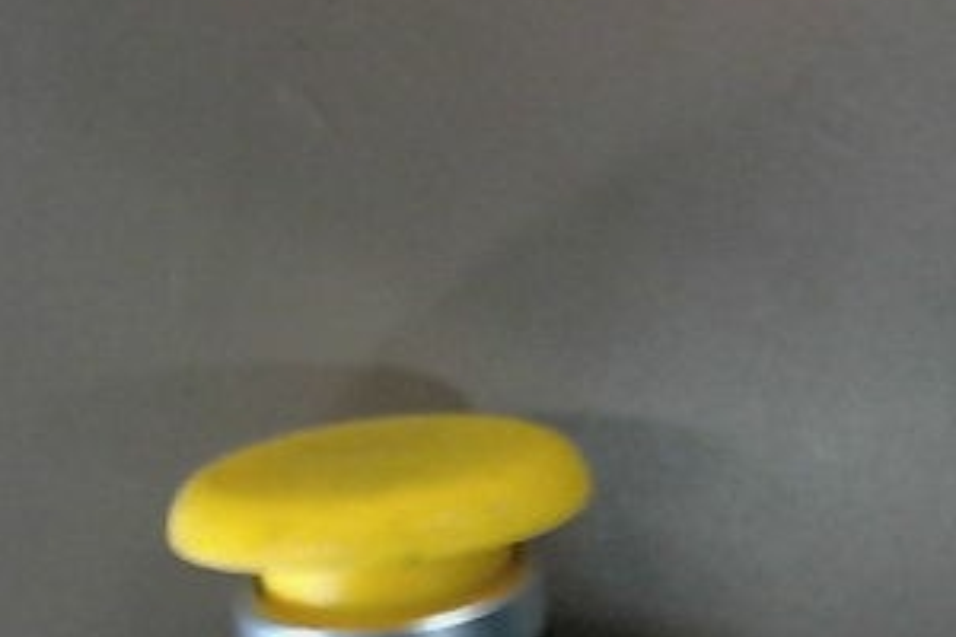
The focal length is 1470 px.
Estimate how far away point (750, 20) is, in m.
0.157
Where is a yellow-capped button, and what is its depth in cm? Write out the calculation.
Pixel: (371, 523)
Edges: (186, 558), (590, 485)
Apparent size = √((590 − 186)² + (558 − 485)²) = 411 px
Real size ≈ 3.7 cm
Depth = focal length × real size / apparent size = 1470 × 3.7 / 411 = 13.2 cm
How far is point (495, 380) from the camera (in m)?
0.157
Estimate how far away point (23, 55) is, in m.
0.150
